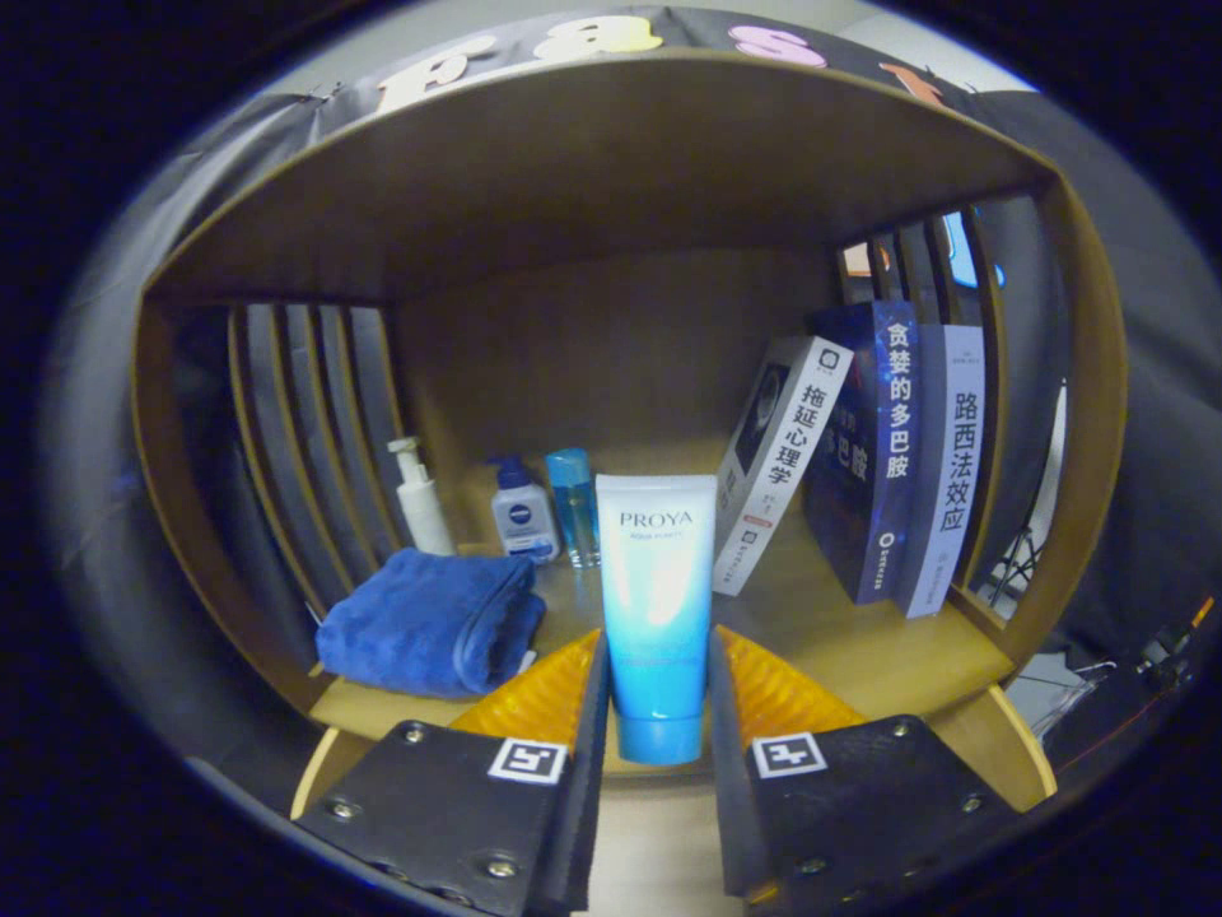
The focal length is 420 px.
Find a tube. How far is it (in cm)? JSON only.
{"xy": [653, 507], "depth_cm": 12.2}
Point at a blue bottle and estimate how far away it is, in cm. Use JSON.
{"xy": [568, 462], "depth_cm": 38.0}
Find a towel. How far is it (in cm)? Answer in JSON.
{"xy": [427, 634], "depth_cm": 23.0}
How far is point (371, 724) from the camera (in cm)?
19.5
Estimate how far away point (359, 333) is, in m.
0.349
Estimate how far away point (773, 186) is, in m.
0.221
